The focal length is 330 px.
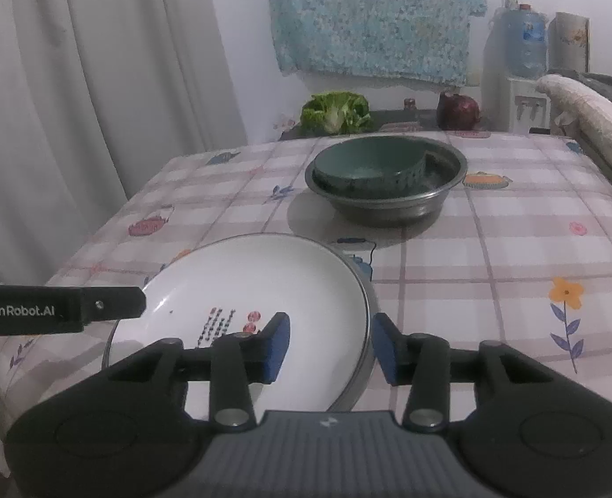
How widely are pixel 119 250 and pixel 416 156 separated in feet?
1.273

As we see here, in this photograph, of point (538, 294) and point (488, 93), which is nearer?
point (538, 294)

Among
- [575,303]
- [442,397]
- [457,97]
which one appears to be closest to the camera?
[442,397]

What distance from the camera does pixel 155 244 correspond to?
38.7cm

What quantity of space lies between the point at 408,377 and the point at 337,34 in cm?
216.2

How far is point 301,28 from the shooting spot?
177.1 centimetres

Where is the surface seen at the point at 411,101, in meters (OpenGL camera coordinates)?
(0.622, 0.891, -1.773)

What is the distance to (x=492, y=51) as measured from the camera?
58.53 inches

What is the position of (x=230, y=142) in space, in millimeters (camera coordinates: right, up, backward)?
(-443, 616, -1825)

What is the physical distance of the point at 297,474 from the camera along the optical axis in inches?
1.70

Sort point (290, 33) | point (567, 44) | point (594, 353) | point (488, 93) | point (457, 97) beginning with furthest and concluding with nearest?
point (290, 33), point (488, 93), point (567, 44), point (457, 97), point (594, 353)

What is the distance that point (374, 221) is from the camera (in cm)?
30.7

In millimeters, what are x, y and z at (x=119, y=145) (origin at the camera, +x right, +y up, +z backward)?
(-852, 462, -1273)

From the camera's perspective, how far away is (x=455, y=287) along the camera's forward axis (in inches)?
9.30

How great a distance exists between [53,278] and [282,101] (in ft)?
6.652

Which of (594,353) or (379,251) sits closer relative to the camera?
(594,353)

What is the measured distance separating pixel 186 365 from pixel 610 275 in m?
0.314

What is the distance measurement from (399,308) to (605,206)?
0.963 ft

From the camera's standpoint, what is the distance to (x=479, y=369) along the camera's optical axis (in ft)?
0.251

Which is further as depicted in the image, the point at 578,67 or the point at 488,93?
the point at 488,93

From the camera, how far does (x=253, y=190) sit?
0.446 metres

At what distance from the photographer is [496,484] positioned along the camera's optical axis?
0.035 metres

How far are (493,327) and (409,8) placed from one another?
2040mm
